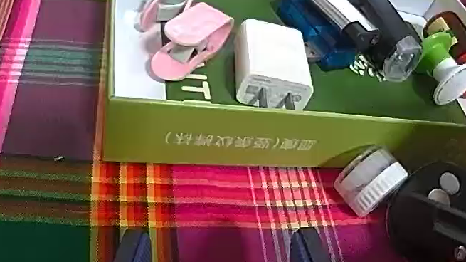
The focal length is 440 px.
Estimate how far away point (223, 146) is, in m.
0.163
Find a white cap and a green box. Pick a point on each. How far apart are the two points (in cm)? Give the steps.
White cap: pixel (368, 178), depth ≈ 16.2 cm
Green box: pixel (290, 142), depth ≈ 16.6 cm
Difference in the image plane ≈ 3.4 cm
Depth difference = 16.6 - 16.2 = 0.4 cm
Distance = sqrt(difference in the image plane^2 + depth difference^2) = sqrt(3.4^2 + 0.4^2) = 3.4 cm
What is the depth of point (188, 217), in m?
0.156
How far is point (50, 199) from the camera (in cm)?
14.6
